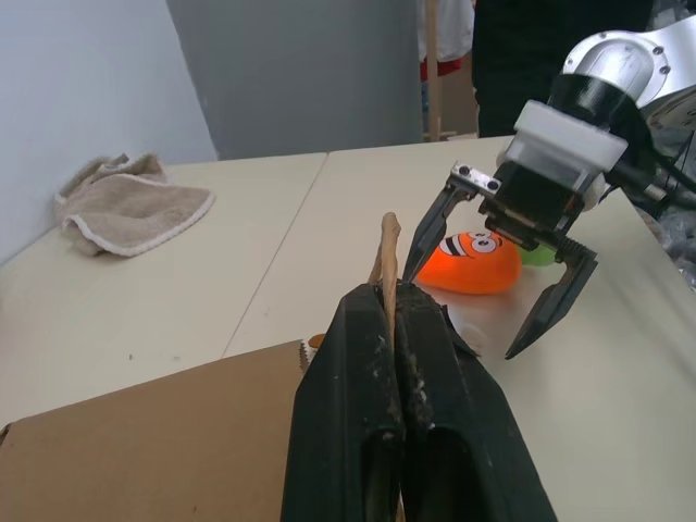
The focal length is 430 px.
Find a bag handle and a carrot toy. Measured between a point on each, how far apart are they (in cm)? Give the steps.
Bag handle: pixel (386, 252), depth ≈ 9.0 cm
Carrot toy: pixel (471, 259), depth ≈ 34.0 cm
Offset in the image plane ≈ 8.9 cm
Depth offset = 34.0 − 9.0 = 25.0 cm
Total distance = √(offset in the image plane² + depth offset²) = √(8.9² + 25.0²) = 26.5 cm
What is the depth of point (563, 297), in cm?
22.5
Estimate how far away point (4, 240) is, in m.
0.553
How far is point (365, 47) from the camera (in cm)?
87.3
